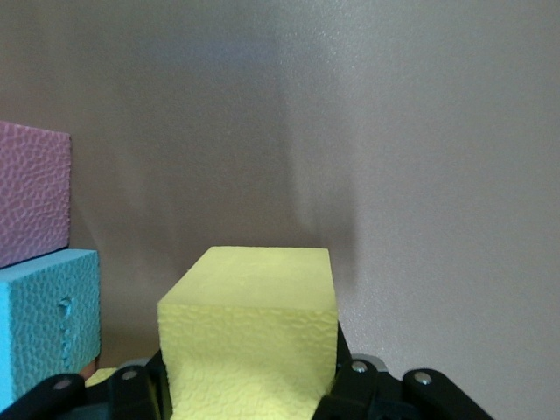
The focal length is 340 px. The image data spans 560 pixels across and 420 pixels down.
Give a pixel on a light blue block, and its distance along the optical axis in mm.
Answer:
(44, 319), 142 mm

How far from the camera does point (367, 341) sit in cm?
18.4

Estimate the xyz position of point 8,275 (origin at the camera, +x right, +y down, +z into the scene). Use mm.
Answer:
(-106, 25, 130)

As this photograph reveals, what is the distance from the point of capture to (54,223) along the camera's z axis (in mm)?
169

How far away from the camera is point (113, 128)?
0.582 feet

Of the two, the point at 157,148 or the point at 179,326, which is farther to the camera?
the point at 157,148

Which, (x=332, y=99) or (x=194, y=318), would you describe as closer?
(x=194, y=318)

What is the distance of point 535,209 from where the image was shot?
17.6cm

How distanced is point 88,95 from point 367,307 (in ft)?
0.609

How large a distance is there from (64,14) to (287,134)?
5.13 inches

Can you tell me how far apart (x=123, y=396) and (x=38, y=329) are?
2.72 inches

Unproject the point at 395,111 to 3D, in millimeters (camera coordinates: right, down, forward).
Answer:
(58, -51, 174)

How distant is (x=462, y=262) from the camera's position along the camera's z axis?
18.0cm

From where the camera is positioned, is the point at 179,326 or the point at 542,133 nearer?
the point at 179,326

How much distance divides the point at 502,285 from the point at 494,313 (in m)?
0.016

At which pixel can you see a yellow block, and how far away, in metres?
(249, 336), 0.107 metres

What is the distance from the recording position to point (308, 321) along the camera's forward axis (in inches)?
4.12

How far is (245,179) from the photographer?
17.8cm

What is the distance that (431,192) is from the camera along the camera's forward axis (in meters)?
0.177
